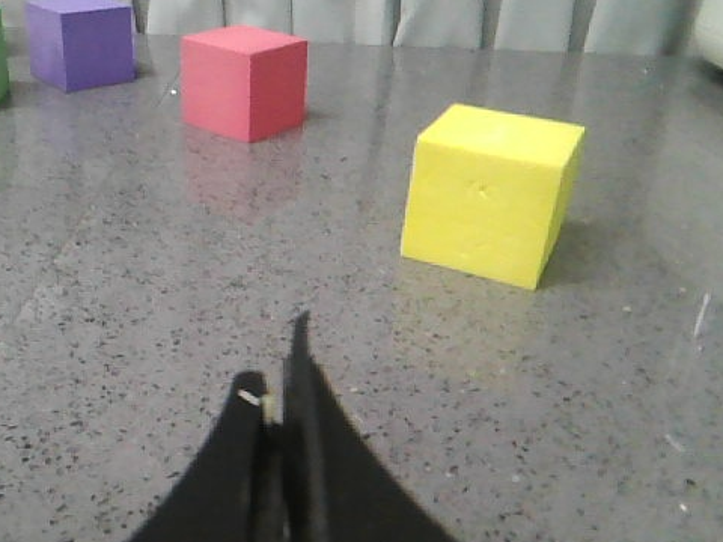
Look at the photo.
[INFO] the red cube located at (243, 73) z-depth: 464 mm
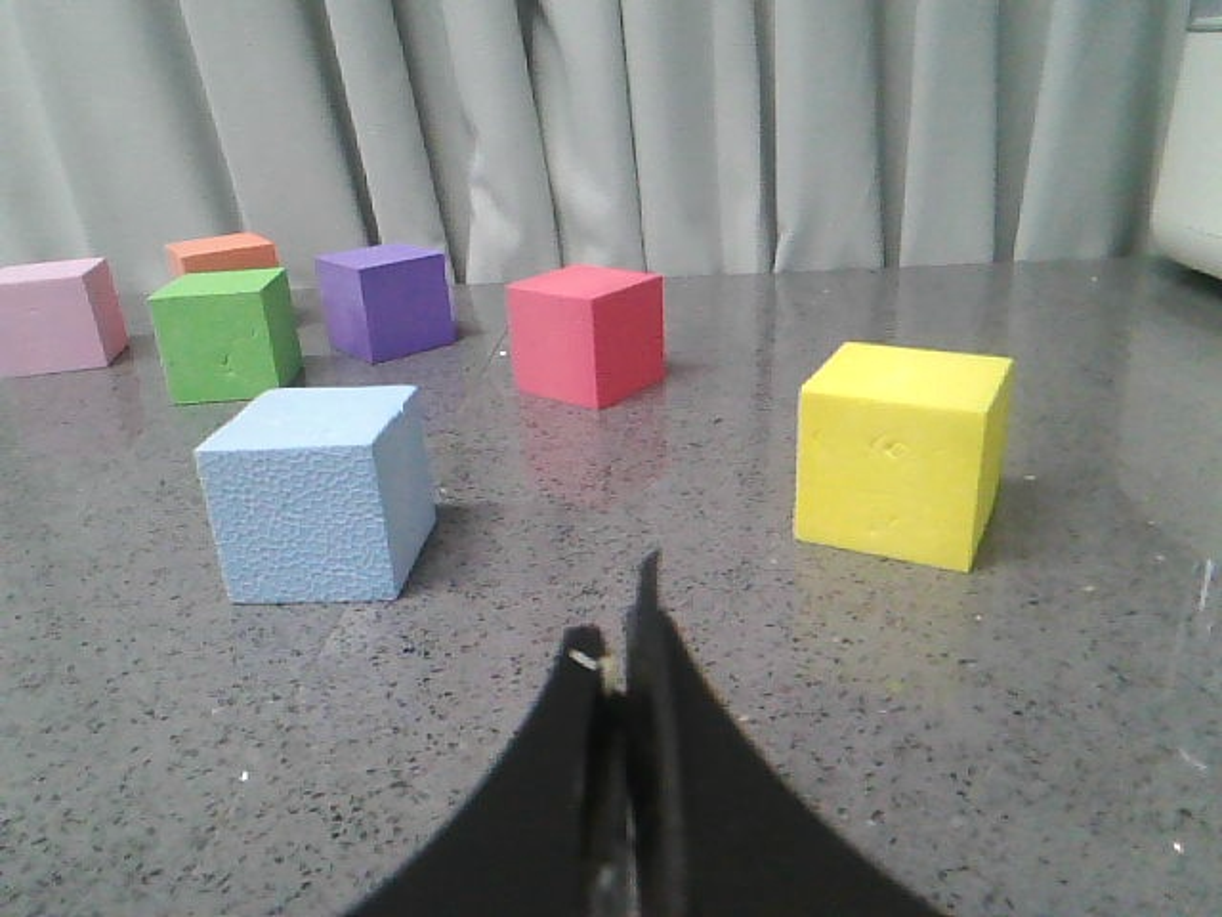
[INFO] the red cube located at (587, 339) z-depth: 478 mm
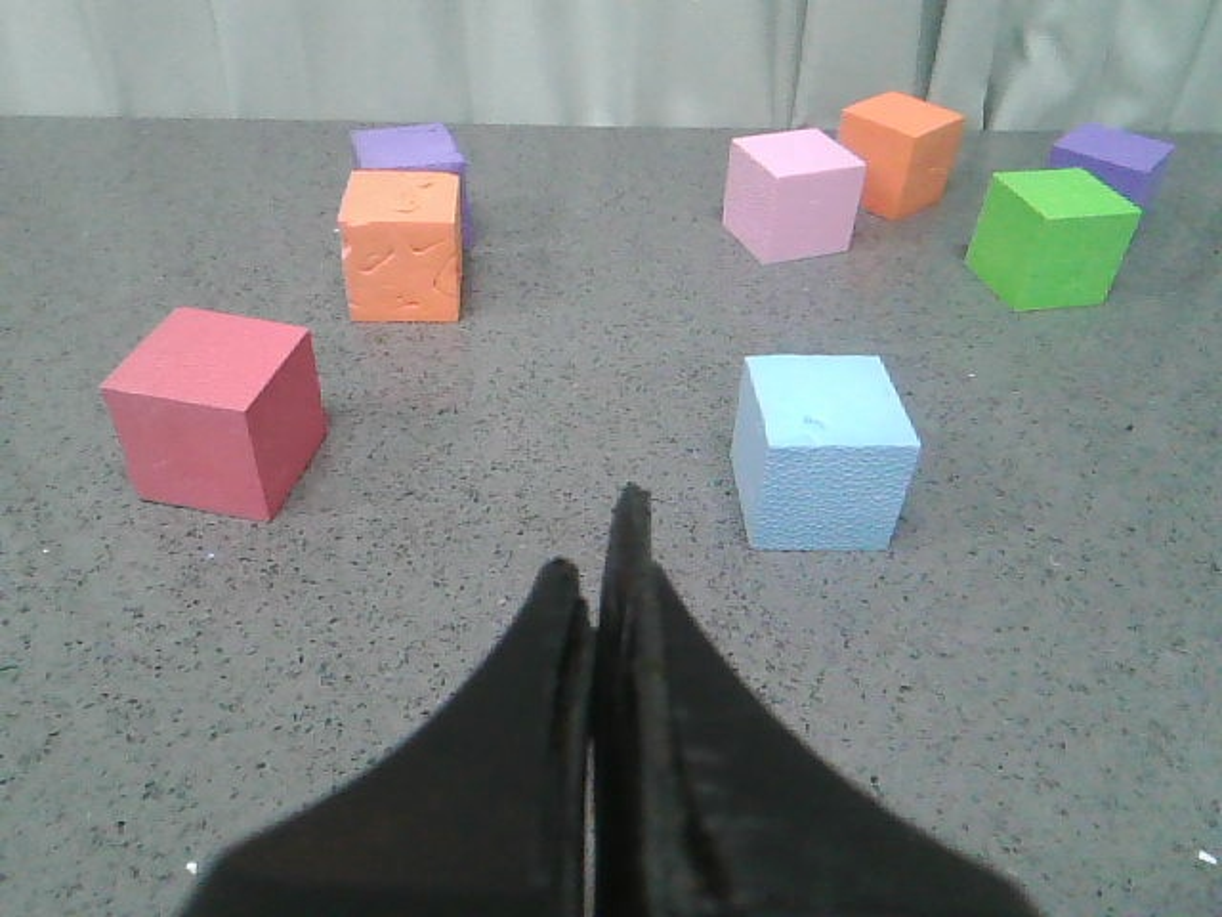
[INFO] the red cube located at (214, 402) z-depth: 361 mm
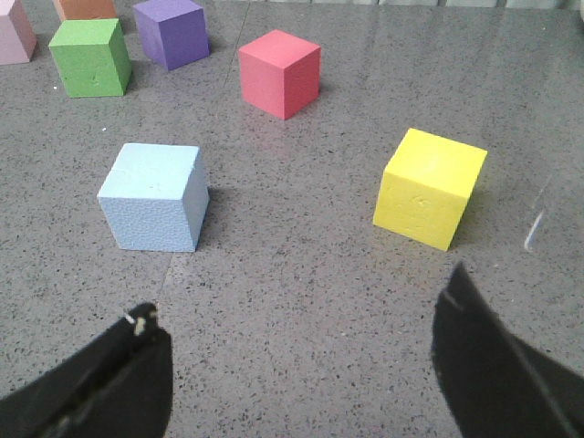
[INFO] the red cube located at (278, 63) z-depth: 439 mm
